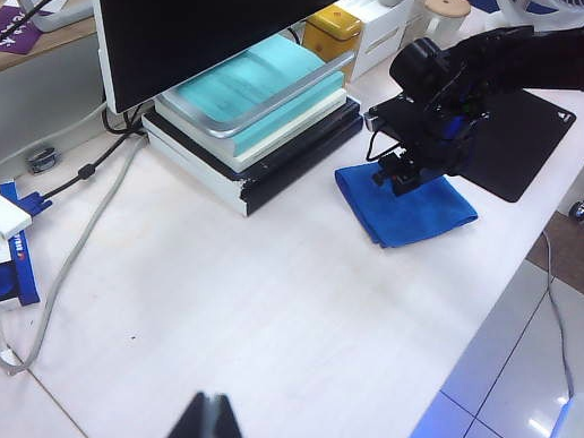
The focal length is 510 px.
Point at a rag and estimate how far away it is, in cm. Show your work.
Location: (408, 205)
Opposite edges: (353, 211), (453, 186)
Size in pixels = √((453 - 353)² + (211 - 186)²) = 103 px
Real size ≈ 16.1 cm
Depth = focal length · real size / size in pixels = 510 · 16.1 / 103 = 79.7 cm
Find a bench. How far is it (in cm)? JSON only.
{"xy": [263, 307], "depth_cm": 62.9}
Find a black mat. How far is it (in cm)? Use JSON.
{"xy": [523, 143], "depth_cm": 89.8}
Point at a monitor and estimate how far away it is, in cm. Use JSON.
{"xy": [228, 2], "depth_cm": 61.1}
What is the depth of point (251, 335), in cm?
60.3
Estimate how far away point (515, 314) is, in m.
1.719
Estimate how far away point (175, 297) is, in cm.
62.9
